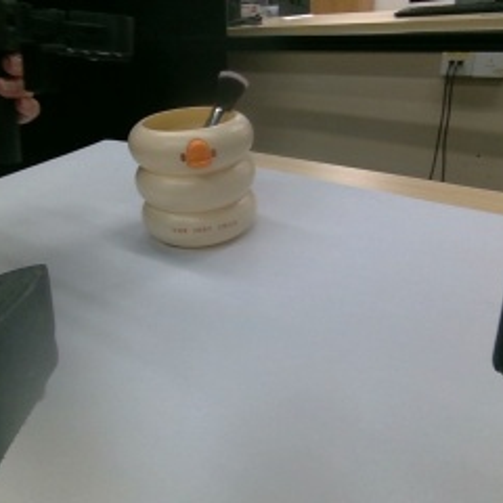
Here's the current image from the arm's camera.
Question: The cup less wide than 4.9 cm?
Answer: Nope

